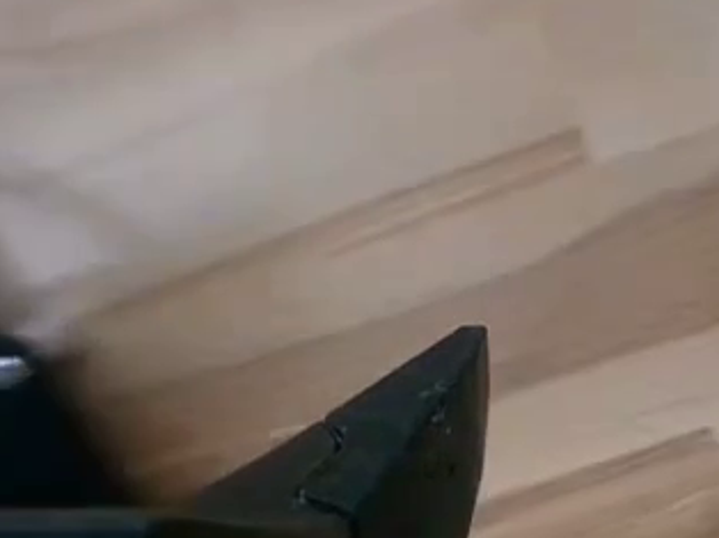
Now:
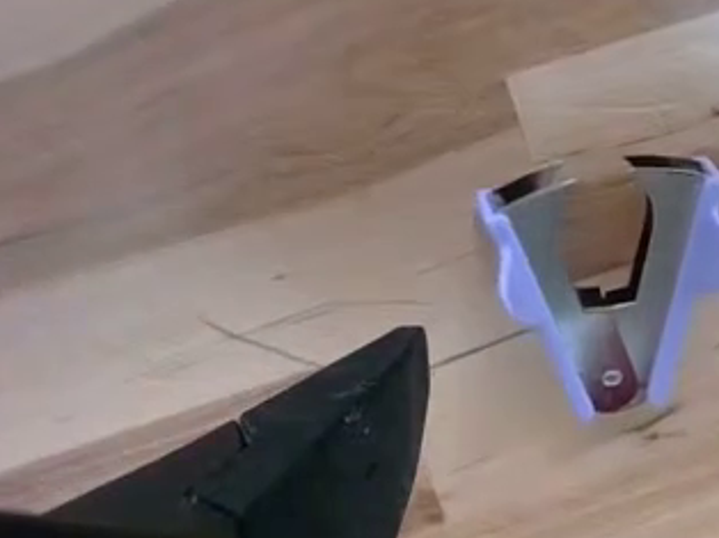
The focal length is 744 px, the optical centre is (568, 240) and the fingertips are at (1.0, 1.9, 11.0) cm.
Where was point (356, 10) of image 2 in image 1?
[710, 222]
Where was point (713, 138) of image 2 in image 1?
out of view
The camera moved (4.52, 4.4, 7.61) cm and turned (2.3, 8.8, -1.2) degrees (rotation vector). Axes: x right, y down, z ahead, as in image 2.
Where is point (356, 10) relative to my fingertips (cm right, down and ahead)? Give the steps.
In image 1: (710, 222)
Lens distortion: small
Without the rotation = (710, 222) rotated by (-2.3, -8.8, 1.2) degrees = (594, 254)
Parallax in y = 254 - 10 = 244 px
Pixels from centre = 254 - 240 = 14 px
Depth = (focal length * move down - pixels from centre * move ahead) / parallax = (744 * 4.4 - 14 * 7.61) / 244 = (3273.6 - 106.54) / 244 = 3167.06 / 244 = 13.0 cm
Right of the camera = (x - centre x) * depth / focal length = (356 - 568) * 13.0 / 744 = -3.7 cm
Down from the camera = (y - centre y) * depth / focal length = (10 - 240) * 13.0 / 744 = -4.0 cm
Offset = (right, down, depth) - fingertips = (-3.7, -4.0, 13.0) - (1.0, 1.9, 11.0) = (-4.7, -5.9, 2.0) cm
Between the fingers? no
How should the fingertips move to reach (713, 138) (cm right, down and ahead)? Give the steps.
In image 1: out of view, so can't triangulate
Estimated depth: about 14.9 cm
Right of the camera = (x - centre x) * depth / focal length = (713 - 568) * 14.9 / 744 = 2.9 cm
Down from the camera = (y - centre y) * depth / focal length = (138 - 240) * 14.9 / 744 = -2.0 cm
Offset = (right, down, depth) - fingertips = (2.9, -2.0, 14.9) - (1.0, 1.9, 11.0) = (1.9, -3.9, 3.9) cm
Between the fingers? no
